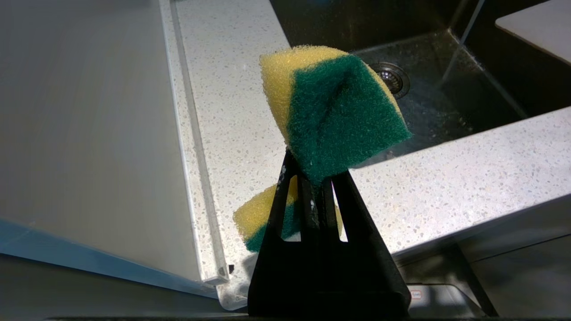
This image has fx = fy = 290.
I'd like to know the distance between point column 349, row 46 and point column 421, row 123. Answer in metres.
0.261 meters.
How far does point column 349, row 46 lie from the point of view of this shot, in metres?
0.713 meters.
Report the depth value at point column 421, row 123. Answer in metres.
0.621 meters.
